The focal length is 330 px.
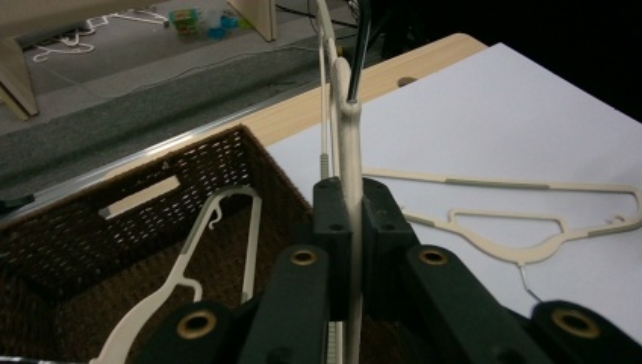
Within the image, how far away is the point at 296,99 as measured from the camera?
23.48 inches

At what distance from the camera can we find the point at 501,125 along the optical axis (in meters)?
0.55

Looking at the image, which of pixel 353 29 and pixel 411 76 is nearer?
pixel 411 76

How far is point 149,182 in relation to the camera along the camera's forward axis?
329 millimetres

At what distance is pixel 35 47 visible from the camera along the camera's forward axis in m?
1.71

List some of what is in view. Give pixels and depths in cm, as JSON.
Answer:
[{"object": "basket", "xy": [91, 228], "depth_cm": 32.5}]

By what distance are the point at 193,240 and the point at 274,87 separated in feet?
4.37

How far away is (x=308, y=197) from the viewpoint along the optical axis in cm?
44.7

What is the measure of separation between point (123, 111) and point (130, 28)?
715 mm

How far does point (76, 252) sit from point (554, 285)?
1.752 feet

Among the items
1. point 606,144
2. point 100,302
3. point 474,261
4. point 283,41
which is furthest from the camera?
point 283,41

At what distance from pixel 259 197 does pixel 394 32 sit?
1437 mm

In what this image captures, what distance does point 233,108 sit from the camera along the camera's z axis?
1506mm

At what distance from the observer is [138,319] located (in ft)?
1.10

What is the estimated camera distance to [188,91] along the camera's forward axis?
155.6 cm

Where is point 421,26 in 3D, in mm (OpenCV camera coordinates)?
(461, -710, 1495)

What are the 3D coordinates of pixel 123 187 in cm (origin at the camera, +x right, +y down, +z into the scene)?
(-19.1, 0.5, 31.5)

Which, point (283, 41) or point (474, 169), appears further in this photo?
point (283, 41)
